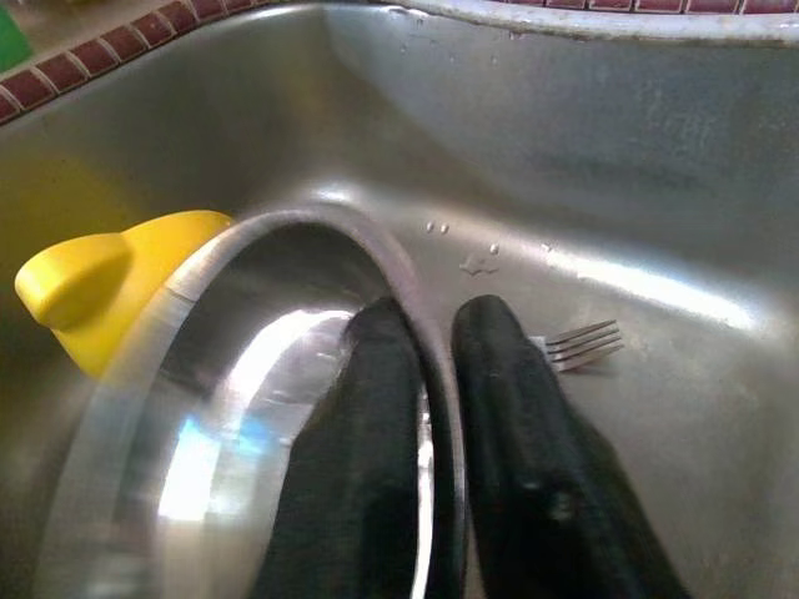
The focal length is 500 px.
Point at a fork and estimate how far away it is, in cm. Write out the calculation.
Location: (581, 343)
Edge pixels: (574, 330), (582, 366)
Size in pixels = sqrt((582 - 574)^2 + (366 - 330)^2) = 37 px
True size: about 2.1 cm
Distance = focal length * true size / size in pixels = 500 * 2.1 / 37 = 28.4 cm
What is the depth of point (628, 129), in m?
0.218
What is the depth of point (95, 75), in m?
0.268
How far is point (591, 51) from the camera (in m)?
0.205
